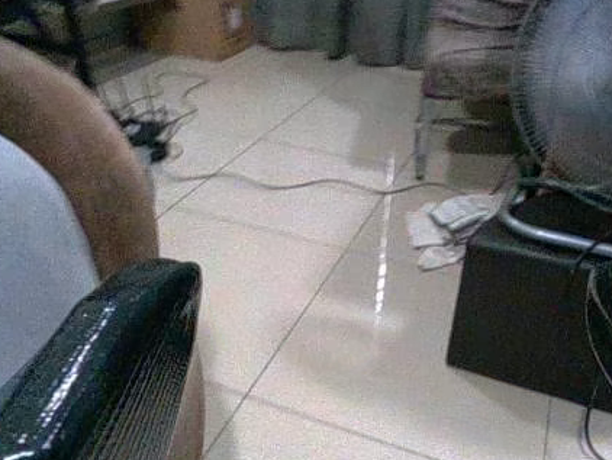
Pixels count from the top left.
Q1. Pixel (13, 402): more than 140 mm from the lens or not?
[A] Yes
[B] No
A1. [B] No

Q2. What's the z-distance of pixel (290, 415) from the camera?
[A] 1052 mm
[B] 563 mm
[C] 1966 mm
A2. [A] 1052 mm

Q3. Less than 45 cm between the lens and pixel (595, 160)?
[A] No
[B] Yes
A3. [A] No

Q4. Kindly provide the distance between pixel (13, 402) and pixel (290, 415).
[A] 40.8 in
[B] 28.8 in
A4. [A] 40.8 in

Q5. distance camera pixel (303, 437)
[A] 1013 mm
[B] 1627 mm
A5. [A] 1013 mm

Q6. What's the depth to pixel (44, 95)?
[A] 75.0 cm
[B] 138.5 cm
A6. [A] 75.0 cm

